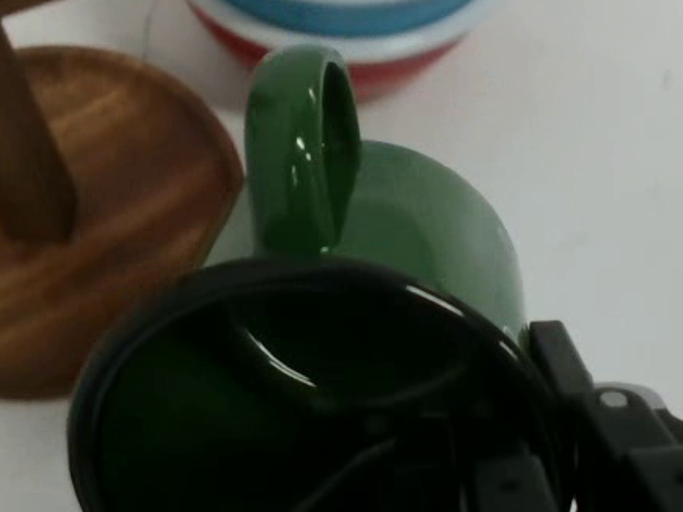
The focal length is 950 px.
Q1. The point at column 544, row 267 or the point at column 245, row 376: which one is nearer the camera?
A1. point at column 245, row 376

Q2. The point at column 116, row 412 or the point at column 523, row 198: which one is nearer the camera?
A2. point at column 116, row 412

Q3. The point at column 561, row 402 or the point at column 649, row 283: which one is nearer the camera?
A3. point at column 561, row 402

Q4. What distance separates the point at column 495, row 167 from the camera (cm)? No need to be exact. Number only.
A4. 37

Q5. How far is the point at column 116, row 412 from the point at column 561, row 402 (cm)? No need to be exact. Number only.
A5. 8

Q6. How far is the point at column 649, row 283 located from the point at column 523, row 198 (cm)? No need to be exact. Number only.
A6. 6

